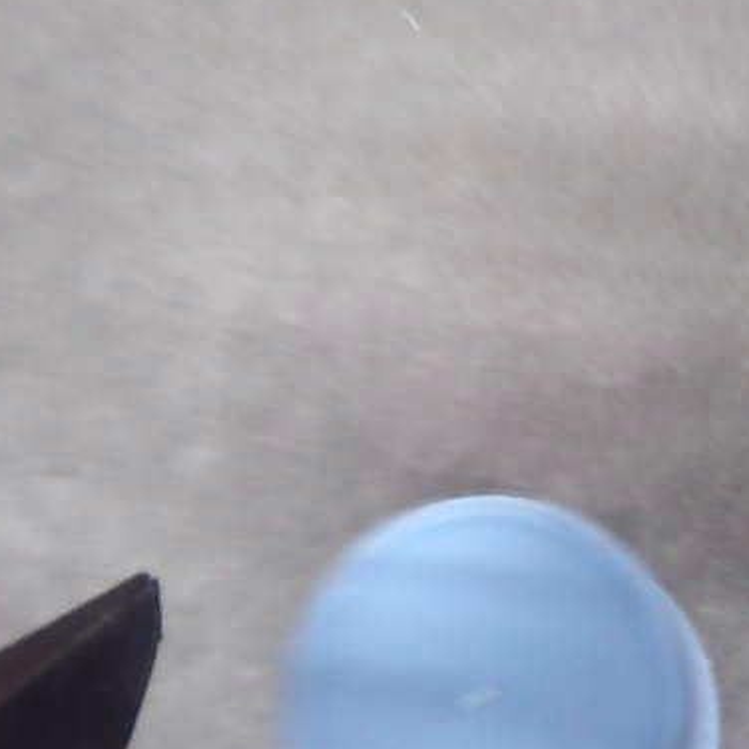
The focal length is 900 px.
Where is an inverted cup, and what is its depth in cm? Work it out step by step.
Location: (499, 680)
Edge pixels: (279, 680), (714, 680)
Size in the image = 714 − 279 = 435 px
Actual size ≈ 6.0 cm
Depth = focal length × actual size ÷ size in the image = 900 × 6.0 ÷ 435 = 12.4 cm
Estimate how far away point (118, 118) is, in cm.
30.4
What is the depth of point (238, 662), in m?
0.236
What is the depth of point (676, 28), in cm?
28.6
